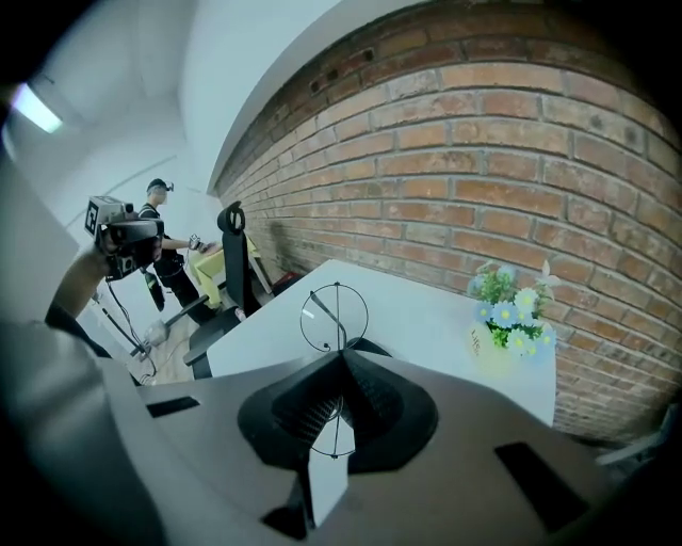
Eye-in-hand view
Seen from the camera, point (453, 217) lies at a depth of 318 mm.
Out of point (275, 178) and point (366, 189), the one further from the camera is point (275, 178).
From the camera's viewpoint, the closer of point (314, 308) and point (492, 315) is point (492, 315).
